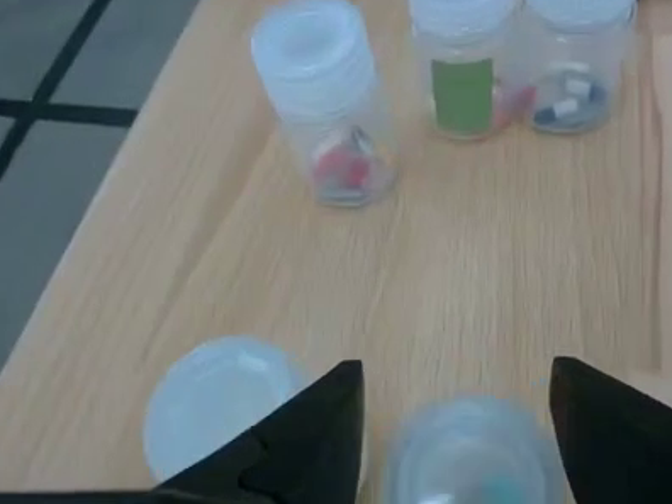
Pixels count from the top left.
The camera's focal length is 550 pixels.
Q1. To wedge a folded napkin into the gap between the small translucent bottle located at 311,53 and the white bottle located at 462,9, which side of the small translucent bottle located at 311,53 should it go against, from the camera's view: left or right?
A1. right

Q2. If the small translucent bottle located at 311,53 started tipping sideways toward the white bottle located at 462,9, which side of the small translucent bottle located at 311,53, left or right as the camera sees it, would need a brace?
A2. right

